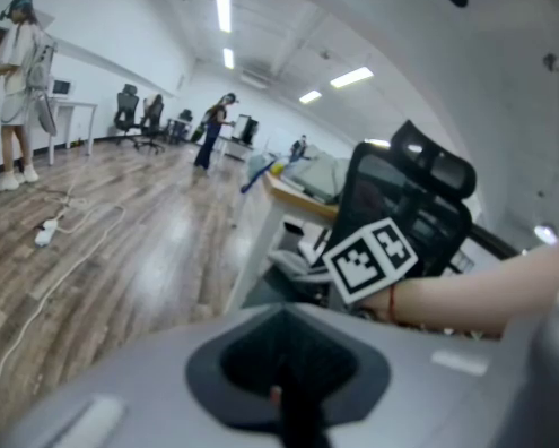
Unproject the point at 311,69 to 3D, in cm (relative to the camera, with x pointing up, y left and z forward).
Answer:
(383.4, -78.7, 329.5)

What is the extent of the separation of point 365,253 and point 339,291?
59 millimetres

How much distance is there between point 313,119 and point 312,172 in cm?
528.9

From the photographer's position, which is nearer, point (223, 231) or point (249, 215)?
point (223, 231)

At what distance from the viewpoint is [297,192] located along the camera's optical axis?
0.516 meters

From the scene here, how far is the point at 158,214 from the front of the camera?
1316 millimetres

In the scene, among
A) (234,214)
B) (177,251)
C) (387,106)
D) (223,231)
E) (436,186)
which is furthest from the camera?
(387,106)

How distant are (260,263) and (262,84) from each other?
19.360ft

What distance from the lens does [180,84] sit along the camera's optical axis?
3.711 meters

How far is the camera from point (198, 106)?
4485mm

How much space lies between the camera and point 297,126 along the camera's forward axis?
4.892 metres

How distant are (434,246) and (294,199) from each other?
1.643 feet

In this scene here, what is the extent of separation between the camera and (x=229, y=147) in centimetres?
503.9

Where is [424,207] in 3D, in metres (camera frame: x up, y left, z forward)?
(0.052, -0.472, 0.454)

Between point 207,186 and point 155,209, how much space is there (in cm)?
113.7

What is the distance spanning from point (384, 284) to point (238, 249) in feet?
4.392

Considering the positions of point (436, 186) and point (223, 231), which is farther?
point (223, 231)

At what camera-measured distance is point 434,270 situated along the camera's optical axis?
453 mm

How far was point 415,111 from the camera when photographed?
2.720 meters

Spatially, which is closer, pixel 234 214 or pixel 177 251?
pixel 177 251

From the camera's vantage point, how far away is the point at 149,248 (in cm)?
96.5

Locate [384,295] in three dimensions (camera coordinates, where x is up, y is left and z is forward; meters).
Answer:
(-0.091, -0.132, 0.186)

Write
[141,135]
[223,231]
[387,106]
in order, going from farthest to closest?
[387,106] → [141,135] → [223,231]
